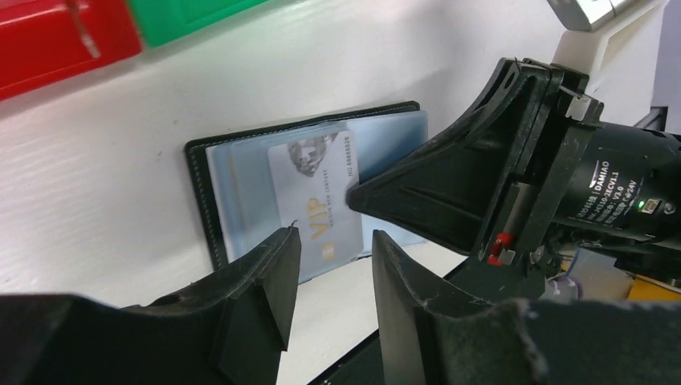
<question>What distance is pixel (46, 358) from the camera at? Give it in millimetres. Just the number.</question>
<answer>30</answer>
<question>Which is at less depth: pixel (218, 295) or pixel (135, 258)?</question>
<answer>pixel (218, 295)</answer>
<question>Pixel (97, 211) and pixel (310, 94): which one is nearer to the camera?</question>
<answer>pixel (97, 211)</answer>
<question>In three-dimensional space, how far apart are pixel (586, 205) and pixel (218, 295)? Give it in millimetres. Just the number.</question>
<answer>170</answer>
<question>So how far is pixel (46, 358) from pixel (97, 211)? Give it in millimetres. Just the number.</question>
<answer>156</answer>
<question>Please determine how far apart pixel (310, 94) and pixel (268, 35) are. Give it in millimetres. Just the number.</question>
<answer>39</answer>
